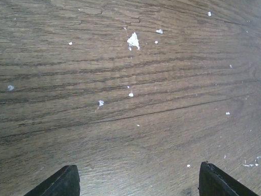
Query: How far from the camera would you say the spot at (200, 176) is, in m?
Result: Approximately 0.090 m.
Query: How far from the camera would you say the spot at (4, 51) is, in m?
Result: Approximately 0.145 m.
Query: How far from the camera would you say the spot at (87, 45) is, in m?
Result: Approximately 0.181 m.
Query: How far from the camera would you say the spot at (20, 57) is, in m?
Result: Approximately 0.150 m.
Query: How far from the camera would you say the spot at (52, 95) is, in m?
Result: Approximately 0.156 m.
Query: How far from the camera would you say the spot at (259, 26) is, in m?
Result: Approximately 0.391 m.
